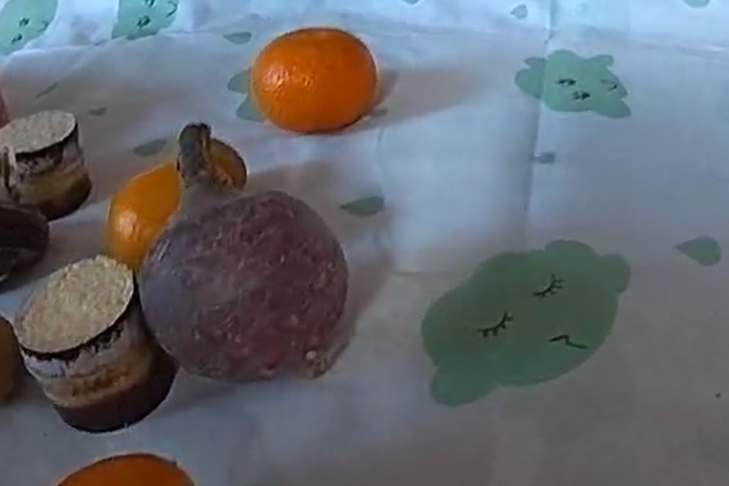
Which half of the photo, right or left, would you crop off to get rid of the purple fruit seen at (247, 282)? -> left
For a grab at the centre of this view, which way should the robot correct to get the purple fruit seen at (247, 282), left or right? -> left
